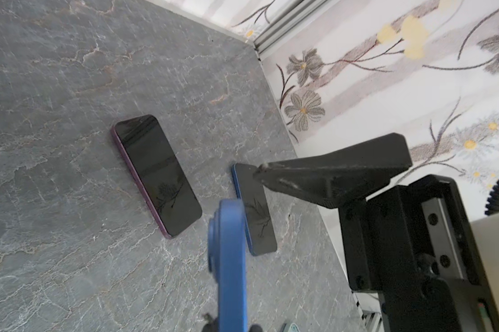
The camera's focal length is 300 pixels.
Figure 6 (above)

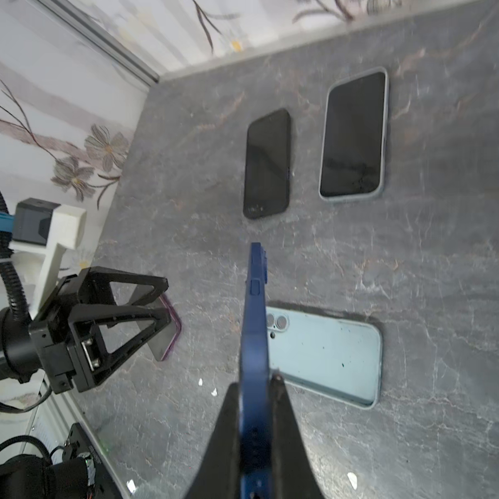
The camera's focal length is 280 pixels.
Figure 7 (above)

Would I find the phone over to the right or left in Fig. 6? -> Left.
